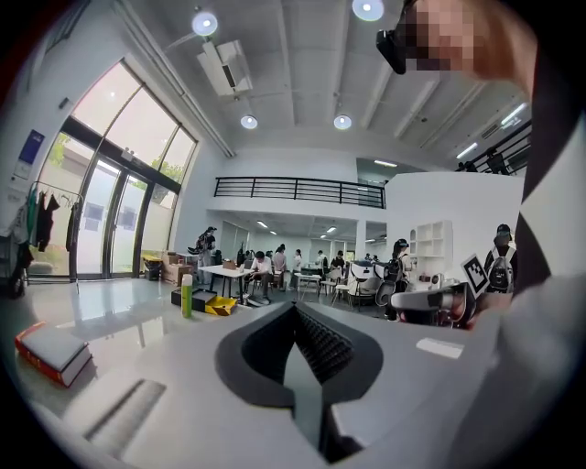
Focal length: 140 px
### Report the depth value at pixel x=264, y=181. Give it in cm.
Its depth is about 458.8cm.

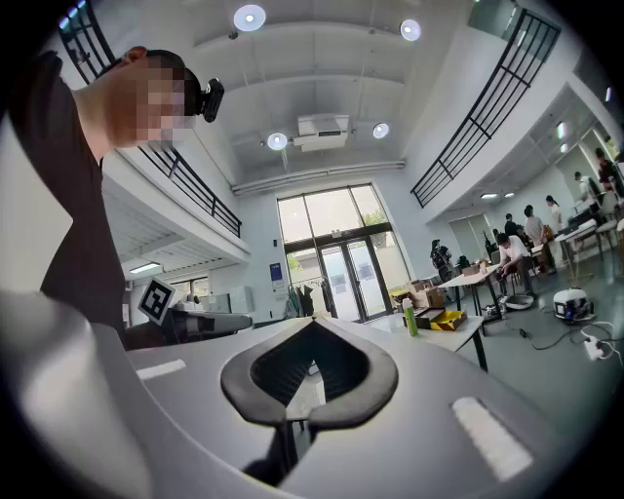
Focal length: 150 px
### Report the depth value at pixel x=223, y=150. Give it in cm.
Its depth is about 344.9cm.

